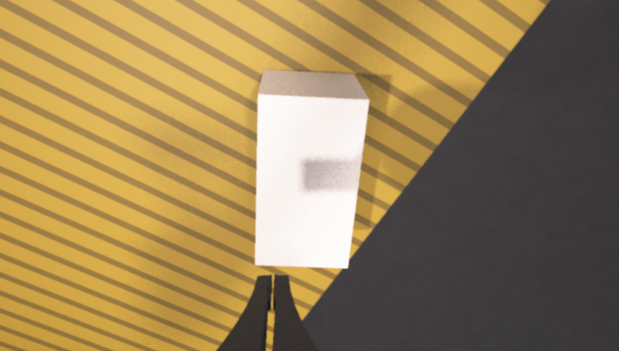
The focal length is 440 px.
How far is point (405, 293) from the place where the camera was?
1652 mm

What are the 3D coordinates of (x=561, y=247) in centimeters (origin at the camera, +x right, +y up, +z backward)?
(89.5, -25.7, -159.2)

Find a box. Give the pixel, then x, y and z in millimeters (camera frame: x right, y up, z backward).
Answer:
(307, 167), at (-2, 6, -322)

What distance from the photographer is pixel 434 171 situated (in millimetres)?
1435

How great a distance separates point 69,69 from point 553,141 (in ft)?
4.683

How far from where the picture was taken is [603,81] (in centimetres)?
133.1

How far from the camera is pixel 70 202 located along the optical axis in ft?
1.354

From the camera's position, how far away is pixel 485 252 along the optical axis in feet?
5.200

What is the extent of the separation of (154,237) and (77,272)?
0.096 m

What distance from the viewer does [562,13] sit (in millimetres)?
1239

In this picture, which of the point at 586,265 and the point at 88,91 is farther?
the point at 586,265

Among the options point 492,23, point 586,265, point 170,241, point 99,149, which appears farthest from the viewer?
point 586,265

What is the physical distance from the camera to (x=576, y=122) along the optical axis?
1.385 metres

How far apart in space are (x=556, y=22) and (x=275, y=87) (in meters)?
1.232

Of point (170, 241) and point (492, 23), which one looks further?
point (170, 241)

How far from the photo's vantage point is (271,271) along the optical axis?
1.506ft

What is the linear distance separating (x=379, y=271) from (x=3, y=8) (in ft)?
4.723

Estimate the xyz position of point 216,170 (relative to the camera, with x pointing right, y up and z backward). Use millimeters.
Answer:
(-87, 5, -406)
